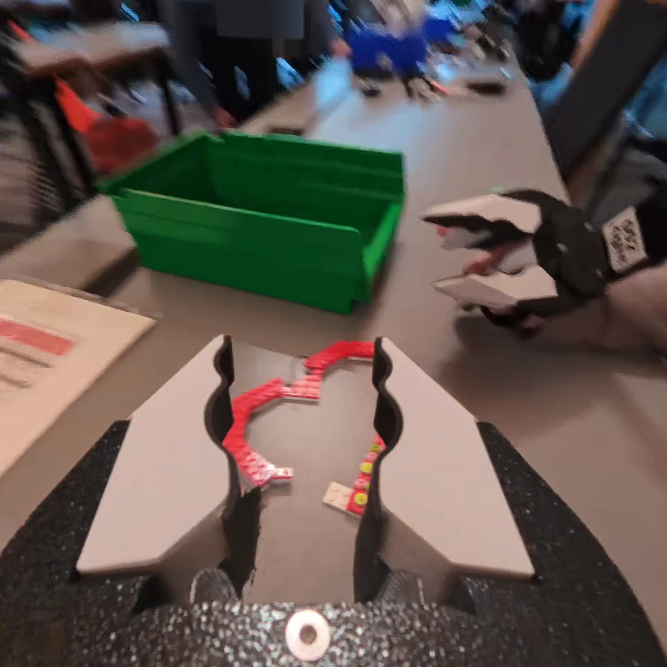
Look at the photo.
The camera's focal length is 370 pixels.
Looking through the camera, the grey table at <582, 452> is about 298 mm away.
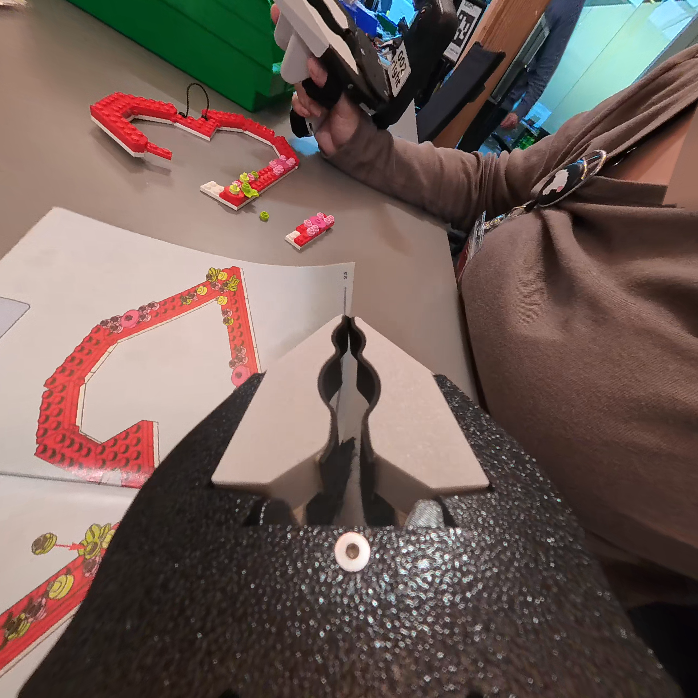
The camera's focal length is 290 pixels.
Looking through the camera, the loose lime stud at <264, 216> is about 252 mm away.
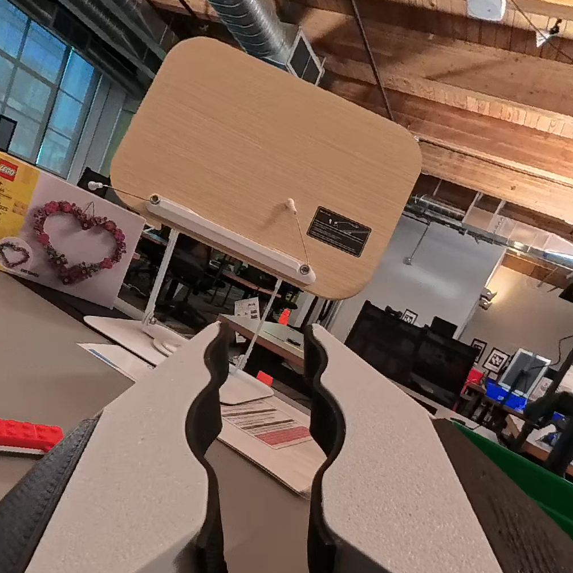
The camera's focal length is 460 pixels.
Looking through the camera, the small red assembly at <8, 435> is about 233 mm away.
